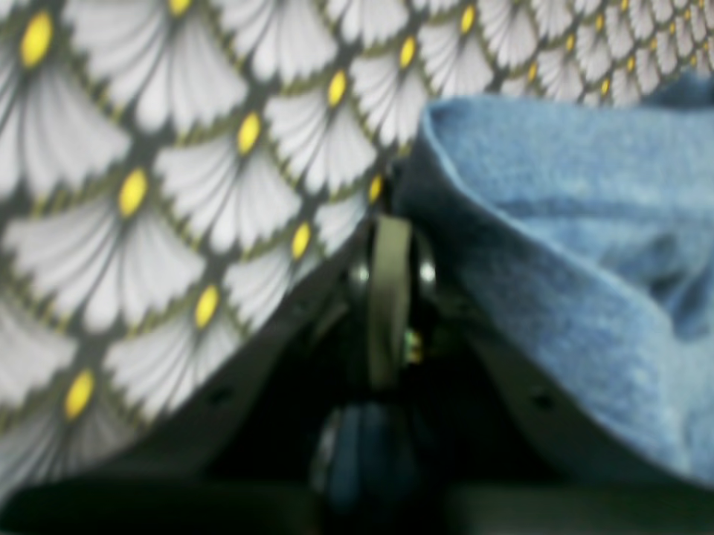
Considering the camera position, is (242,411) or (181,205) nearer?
(242,411)

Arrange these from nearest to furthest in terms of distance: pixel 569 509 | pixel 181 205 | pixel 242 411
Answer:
pixel 569 509
pixel 242 411
pixel 181 205

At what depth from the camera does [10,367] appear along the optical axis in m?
0.071

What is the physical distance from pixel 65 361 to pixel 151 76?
55mm

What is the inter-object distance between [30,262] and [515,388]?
0.085m

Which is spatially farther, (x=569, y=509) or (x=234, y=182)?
(x=234, y=182)

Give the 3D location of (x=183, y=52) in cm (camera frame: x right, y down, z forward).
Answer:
(-3.4, -4.2, 8.1)

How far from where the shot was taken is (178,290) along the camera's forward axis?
0.085 meters

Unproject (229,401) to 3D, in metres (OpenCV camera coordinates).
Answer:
(-0.020, 0.021, 0.063)

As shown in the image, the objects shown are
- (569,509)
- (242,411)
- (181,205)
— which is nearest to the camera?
(569,509)

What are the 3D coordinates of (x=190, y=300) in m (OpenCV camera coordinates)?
(-0.035, 0.007, 0.087)

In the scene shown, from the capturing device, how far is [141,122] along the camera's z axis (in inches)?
3.09

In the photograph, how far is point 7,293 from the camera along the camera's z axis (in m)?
0.069

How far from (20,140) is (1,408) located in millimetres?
45

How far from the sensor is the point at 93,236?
2.95 inches

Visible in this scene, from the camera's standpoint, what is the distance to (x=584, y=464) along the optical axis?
51mm

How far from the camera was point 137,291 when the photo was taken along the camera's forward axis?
80 mm

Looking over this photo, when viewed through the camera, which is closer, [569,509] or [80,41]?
[569,509]

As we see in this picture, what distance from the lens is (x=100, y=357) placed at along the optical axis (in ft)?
0.255

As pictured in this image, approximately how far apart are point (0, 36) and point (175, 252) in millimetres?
42

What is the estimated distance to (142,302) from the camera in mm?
81

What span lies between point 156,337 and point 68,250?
2.3 cm

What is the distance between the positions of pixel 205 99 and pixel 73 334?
2.03 inches
